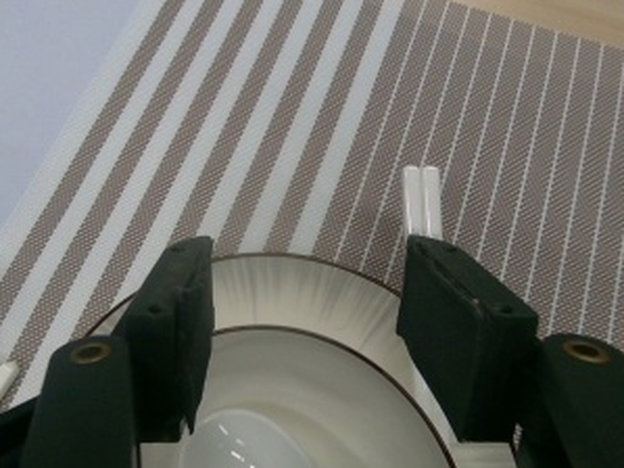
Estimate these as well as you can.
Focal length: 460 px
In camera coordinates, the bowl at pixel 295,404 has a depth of 0.160 m.
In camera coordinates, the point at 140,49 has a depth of 0.257 m.
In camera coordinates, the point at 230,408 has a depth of 0.160 m.
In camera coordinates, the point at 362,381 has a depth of 0.140 m.
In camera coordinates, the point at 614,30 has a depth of 0.304 m.
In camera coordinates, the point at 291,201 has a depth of 0.230 m.
